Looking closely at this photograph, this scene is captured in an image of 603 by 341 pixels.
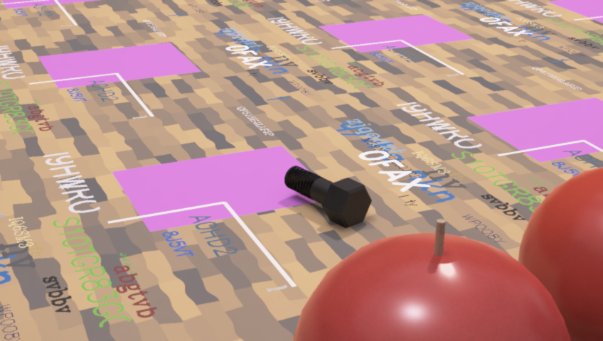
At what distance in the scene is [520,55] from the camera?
0.706m

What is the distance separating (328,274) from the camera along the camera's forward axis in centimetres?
29.3

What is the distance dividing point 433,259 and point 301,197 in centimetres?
21.5

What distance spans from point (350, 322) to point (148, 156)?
0.285 m

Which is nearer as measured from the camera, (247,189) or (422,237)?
(422,237)

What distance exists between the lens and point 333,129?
570 mm

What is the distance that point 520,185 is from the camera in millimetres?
503

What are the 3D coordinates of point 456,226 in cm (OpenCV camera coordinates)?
(7.1, 2.6, 46.0)

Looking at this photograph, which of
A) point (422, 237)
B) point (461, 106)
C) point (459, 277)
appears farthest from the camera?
point (461, 106)

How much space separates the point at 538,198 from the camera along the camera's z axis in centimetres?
48.9

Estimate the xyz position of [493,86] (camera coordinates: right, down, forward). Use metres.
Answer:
(0.123, -0.054, 0.643)

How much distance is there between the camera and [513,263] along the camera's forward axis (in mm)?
285

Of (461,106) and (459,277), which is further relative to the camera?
(461,106)

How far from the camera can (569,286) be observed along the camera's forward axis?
32.6 centimetres

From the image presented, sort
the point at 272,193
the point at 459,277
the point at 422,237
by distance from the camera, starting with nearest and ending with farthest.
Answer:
the point at 459,277
the point at 422,237
the point at 272,193

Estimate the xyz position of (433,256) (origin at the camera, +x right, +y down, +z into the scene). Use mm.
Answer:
(36, 24, 277)

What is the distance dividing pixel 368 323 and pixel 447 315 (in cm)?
2.1

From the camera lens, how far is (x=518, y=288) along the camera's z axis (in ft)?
0.894

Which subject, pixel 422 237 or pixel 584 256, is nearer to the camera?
pixel 422 237

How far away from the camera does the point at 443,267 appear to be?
0.272 meters

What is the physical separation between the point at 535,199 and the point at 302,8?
376 millimetres

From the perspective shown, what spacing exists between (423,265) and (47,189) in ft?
0.888

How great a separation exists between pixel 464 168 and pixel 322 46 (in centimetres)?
22.7
